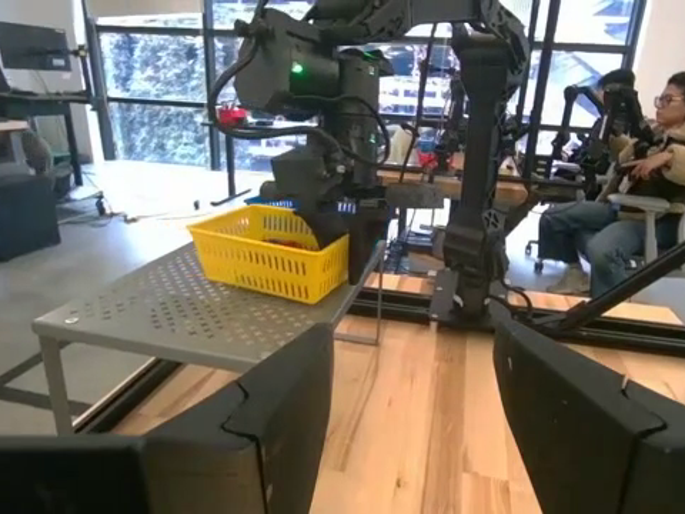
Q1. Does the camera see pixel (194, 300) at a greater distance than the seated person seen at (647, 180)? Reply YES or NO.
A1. NO

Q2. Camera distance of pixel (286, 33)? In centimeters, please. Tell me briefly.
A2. From the lens, pixel (286, 33) is about 35.8 centimeters away.

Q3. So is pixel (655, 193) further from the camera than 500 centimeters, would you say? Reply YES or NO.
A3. NO

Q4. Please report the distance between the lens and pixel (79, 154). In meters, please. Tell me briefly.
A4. Seen from the camera, pixel (79, 154) lies at a depth of 4.642 meters.

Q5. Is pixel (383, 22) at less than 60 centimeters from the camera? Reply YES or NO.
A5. YES

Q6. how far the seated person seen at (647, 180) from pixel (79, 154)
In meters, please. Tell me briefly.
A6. The seated person seen at (647, 180) and pixel (79, 154) are 4.771 meters apart.

